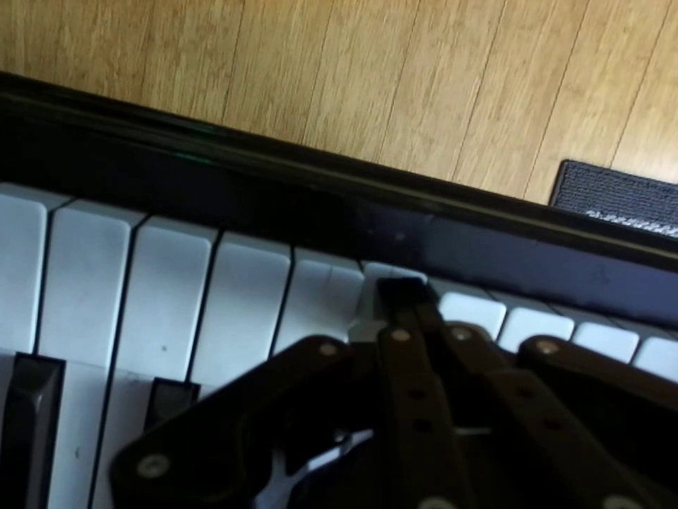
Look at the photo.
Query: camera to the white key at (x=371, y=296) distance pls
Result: 0.163 m
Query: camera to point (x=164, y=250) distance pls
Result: 0.150 m
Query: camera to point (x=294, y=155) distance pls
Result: 0.192 m
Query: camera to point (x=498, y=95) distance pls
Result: 0.869 m
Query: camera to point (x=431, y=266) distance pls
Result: 0.177 m
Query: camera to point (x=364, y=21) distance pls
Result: 0.829 m
